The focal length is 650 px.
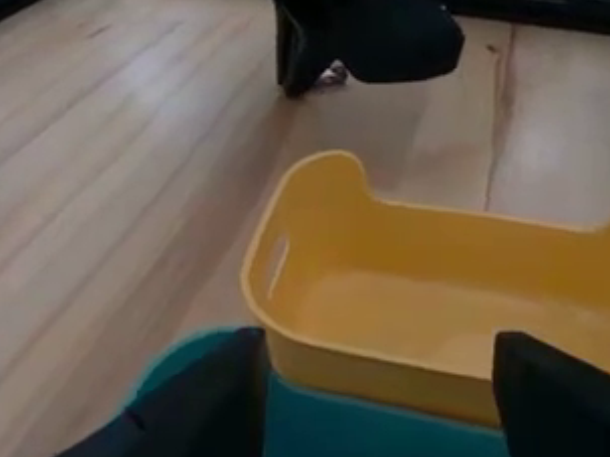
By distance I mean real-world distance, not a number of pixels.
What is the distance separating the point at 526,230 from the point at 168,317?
0.492 feet

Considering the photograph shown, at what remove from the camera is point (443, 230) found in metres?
0.268

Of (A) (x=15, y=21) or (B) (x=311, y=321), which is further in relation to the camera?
(A) (x=15, y=21)

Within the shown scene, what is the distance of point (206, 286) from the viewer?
0.933 ft

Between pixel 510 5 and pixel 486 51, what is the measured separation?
7.0 centimetres

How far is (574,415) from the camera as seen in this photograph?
0.078 m

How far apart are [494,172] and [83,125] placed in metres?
0.240

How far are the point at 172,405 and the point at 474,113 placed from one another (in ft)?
1.208

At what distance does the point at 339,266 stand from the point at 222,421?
0.672 ft

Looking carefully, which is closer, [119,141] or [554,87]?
[119,141]

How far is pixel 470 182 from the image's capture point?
0.351 meters

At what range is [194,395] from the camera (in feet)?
0.257

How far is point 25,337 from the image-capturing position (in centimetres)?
26.1

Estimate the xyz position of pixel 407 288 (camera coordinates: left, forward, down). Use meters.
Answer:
(-0.044, 0.276, 0.026)

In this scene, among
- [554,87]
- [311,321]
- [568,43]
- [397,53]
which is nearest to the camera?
[311,321]

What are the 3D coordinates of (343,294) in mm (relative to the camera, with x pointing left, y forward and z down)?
(-16, 274, 28)

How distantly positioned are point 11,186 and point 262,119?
14.7 centimetres

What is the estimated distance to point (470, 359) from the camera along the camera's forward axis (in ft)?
0.813

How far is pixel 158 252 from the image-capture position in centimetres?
30.2

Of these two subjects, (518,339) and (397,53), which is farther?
(397,53)

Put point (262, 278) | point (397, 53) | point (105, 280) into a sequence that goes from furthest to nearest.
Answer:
1. point (397, 53)
2. point (105, 280)
3. point (262, 278)

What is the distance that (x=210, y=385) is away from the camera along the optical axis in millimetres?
81

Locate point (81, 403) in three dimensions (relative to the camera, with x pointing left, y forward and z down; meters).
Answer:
(0.081, 0.235, 0.063)
